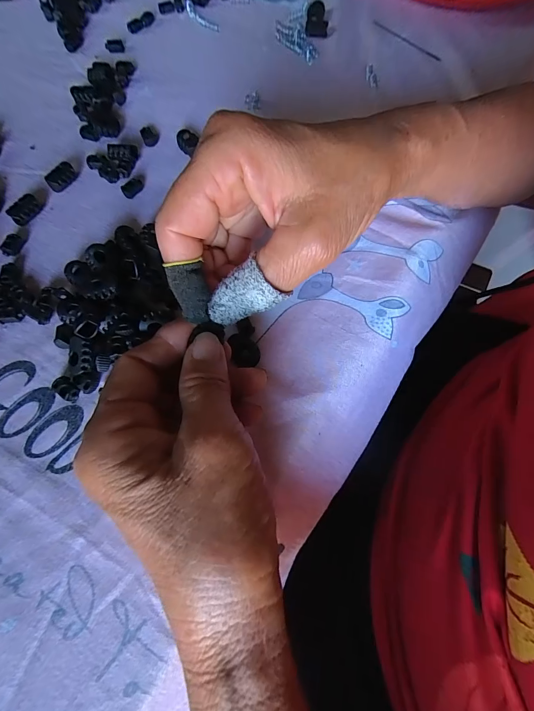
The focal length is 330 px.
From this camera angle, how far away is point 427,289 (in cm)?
23.1

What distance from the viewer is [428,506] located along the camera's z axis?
18.6 cm

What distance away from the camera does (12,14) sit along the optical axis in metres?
0.318

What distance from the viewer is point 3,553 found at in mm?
161

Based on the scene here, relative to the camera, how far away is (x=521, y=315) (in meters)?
0.283

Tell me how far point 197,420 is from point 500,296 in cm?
29.8

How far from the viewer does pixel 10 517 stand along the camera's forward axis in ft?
0.546

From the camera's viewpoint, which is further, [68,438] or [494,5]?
[494,5]

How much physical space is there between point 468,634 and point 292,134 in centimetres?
23.0

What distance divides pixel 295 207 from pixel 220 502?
0.120 m

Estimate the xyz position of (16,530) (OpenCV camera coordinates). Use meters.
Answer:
(-0.126, 0.088, 0.164)

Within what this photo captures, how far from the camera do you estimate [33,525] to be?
0.544 ft

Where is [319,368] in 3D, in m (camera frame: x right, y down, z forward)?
(0.032, 0.008, 0.201)

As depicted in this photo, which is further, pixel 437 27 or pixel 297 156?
pixel 437 27

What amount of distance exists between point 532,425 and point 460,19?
443 millimetres

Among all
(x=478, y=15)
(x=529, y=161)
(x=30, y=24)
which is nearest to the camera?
(x=529, y=161)

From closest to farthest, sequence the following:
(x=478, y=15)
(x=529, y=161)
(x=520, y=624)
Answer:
(x=520, y=624) → (x=529, y=161) → (x=478, y=15)

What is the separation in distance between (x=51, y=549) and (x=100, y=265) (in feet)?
0.521

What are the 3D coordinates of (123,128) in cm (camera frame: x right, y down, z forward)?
(-11.7, -18.5, 26.6)

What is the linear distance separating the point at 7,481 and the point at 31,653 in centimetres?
7.8

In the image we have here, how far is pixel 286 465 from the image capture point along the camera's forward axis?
18.1 cm

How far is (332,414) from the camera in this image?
0.641 ft

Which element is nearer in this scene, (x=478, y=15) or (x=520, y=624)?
(x=520, y=624)
